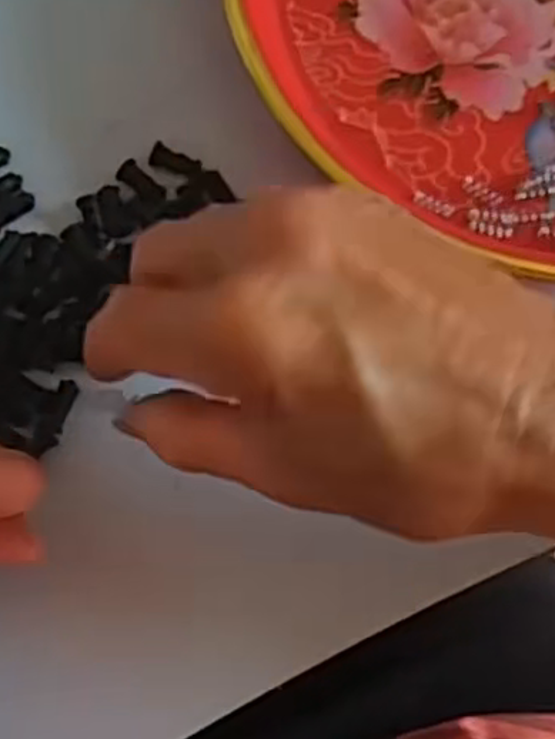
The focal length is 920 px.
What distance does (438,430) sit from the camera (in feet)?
0.63

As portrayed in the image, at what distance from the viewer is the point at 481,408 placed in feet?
0.63

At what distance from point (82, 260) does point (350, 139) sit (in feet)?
0.30

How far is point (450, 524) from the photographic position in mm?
200

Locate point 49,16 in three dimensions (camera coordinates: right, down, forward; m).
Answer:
(-0.077, -0.118, 0.308)

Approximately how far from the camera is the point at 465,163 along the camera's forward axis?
11.48 inches

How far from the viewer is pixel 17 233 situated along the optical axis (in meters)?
0.29

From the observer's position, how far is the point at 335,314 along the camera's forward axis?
189mm

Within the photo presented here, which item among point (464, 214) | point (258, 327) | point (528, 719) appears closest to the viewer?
point (258, 327)

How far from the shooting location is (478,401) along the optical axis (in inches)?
7.59

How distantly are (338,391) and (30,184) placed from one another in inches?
6.00

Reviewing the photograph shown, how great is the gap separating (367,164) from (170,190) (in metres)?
0.06

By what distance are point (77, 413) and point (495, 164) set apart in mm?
152

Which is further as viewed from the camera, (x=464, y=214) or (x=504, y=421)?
(x=464, y=214)

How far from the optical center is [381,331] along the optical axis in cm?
19.1

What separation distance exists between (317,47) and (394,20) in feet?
0.09

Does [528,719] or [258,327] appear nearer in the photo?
[258,327]

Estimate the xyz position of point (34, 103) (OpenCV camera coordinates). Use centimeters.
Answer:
(-8.0, -8.7, 30.1)

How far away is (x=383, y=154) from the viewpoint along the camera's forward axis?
0.29m

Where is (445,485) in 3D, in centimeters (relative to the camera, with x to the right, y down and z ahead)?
(3.5, 2.5, 19.5)

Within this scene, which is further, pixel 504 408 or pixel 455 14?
pixel 455 14

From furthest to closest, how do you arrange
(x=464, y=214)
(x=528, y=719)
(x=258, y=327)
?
(x=528, y=719) > (x=464, y=214) > (x=258, y=327)

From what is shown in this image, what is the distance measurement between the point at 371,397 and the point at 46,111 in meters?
0.17
